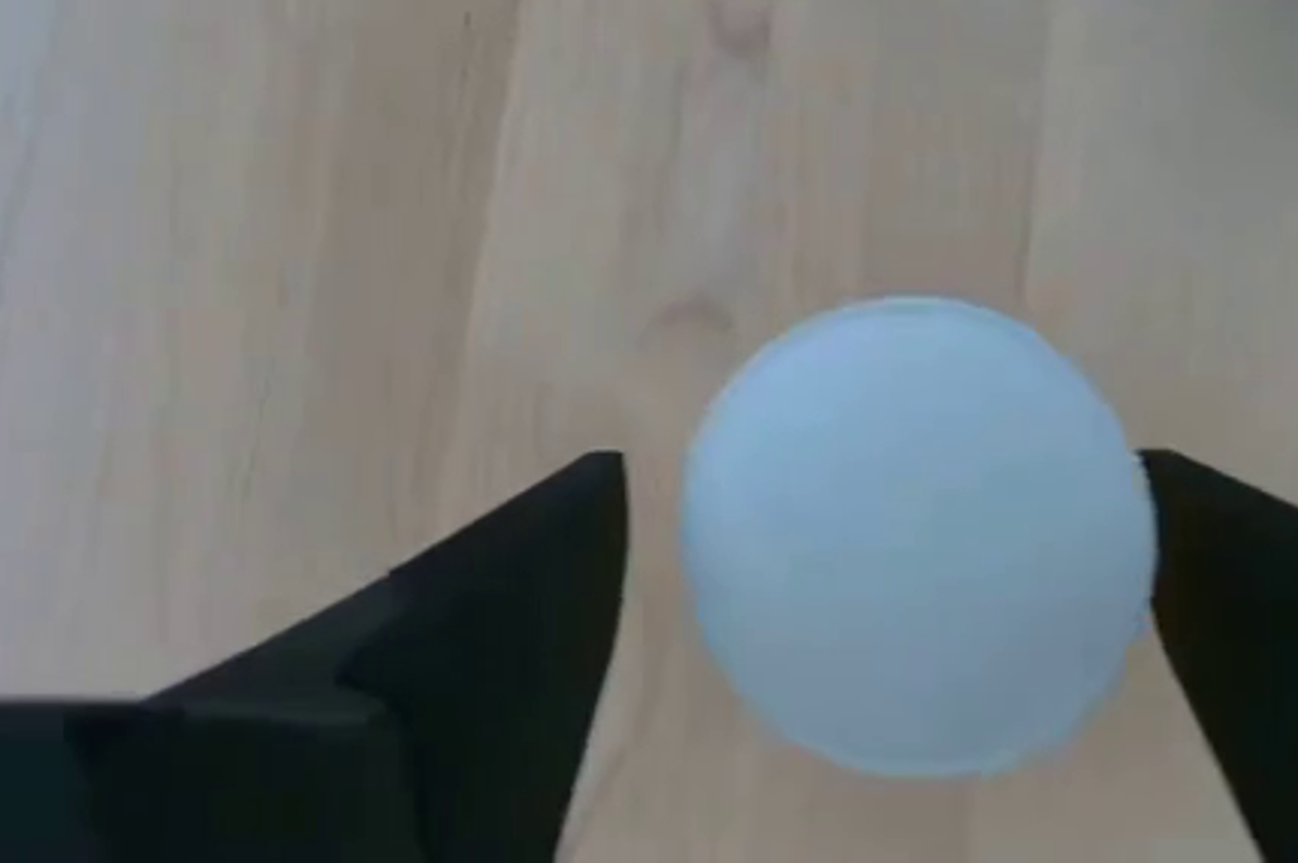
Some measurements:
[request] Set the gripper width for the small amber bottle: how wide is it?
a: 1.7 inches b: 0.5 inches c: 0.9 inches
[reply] a: 1.7 inches
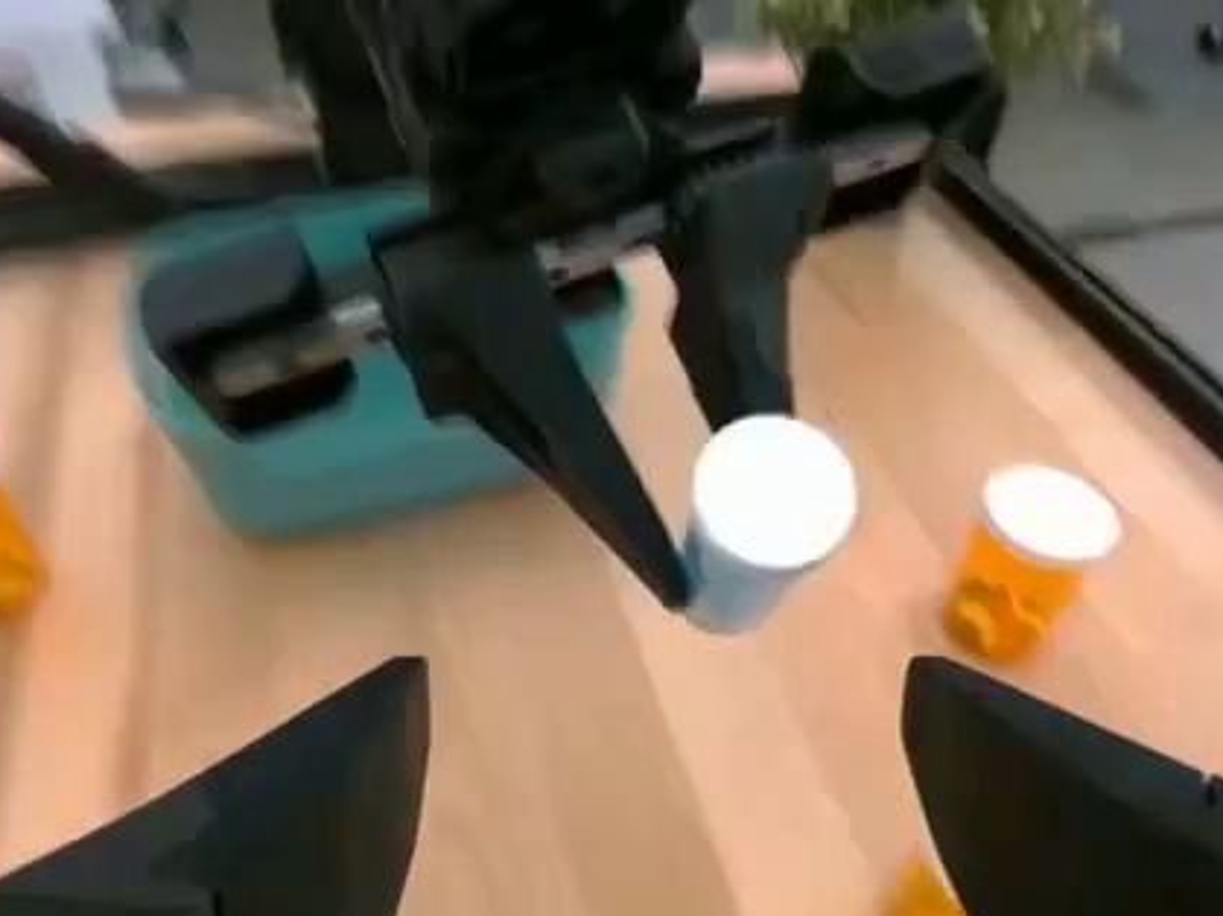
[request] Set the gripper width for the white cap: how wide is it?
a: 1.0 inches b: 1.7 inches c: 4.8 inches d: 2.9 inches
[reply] a: 1.0 inches
